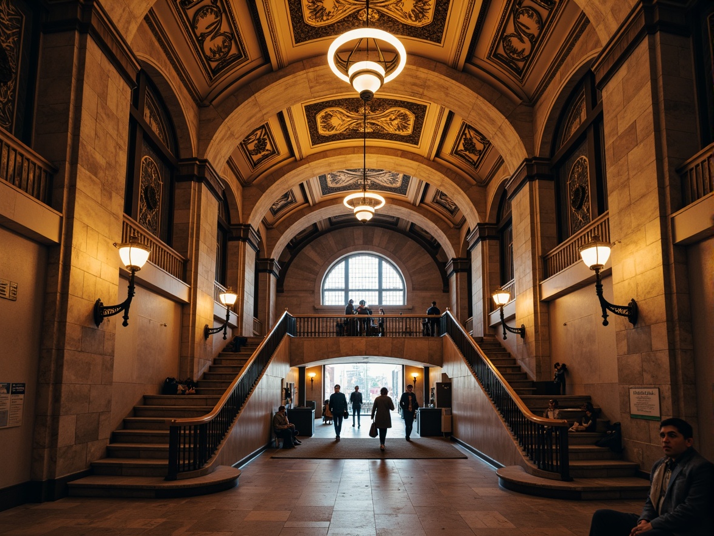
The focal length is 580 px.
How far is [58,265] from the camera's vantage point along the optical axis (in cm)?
730

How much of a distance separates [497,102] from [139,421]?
10.3 metres

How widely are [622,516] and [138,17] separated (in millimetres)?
9163

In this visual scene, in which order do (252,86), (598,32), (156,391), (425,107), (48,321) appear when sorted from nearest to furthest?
(48,321) → (598,32) → (156,391) → (252,86) → (425,107)

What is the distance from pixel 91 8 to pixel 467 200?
13.2 meters

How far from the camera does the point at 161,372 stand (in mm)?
11729

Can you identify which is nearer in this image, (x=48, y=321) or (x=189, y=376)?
(x=48, y=321)

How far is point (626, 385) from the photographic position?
8.24 m

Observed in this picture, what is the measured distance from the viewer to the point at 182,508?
6.74 metres

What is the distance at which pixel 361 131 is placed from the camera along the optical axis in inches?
713

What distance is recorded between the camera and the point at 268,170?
1886 cm

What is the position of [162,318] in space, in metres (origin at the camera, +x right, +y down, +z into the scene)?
(-3.91, 1.01, 11.74)

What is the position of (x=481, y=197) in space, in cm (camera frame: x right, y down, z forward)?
(399, -226, 1876)

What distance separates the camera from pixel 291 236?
79.3 ft

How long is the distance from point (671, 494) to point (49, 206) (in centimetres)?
710

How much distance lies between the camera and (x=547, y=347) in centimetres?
1295

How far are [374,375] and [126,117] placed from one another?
24.2m

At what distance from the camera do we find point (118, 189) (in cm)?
881

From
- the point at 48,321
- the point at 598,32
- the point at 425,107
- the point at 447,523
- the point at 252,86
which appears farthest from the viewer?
the point at 425,107

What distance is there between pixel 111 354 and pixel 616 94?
8444 mm

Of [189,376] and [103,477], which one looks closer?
[103,477]

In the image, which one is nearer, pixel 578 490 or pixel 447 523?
pixel 447 523

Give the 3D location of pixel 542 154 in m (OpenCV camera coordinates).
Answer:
(4.31, -2.64, 13.58)
